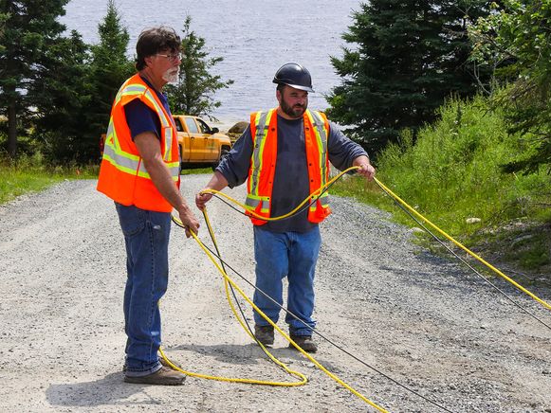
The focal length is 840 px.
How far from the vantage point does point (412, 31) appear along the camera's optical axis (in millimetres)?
24614

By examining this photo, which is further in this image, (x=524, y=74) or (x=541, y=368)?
(x=524, y=74)

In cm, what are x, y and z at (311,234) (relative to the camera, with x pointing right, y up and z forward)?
(26, -20, 606)

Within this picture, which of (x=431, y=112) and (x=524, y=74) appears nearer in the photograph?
(x=524, y=74)

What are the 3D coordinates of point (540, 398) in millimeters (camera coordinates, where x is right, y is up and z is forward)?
(1656, -1203, 5331)

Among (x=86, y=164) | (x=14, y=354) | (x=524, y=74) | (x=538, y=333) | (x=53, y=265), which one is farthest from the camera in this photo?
(x=86, y=164)

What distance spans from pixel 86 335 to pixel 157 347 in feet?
4.59

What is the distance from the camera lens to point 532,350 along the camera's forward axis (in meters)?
6.67

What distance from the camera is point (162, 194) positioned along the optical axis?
15.2 ft

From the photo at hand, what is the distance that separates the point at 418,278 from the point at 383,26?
1584 centimetres

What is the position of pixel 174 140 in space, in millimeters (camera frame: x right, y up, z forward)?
(-580, 377, 4800)

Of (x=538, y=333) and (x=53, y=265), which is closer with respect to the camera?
(x=538, y=333)

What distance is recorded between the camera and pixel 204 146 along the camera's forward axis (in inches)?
1096

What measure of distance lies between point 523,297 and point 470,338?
239 cm

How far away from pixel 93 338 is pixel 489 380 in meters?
2.80

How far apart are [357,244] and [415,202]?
536 centimetres

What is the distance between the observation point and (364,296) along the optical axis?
844 cm

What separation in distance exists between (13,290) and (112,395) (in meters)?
3.59

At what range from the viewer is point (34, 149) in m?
33.1

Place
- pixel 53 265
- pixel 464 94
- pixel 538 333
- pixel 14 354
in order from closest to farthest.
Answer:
pixel 14 354 → pixel 538 333 → pixel 53 265 → pixel 464 94

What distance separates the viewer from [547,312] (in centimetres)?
829

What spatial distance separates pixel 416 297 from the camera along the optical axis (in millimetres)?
8694

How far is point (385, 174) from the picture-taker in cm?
2096
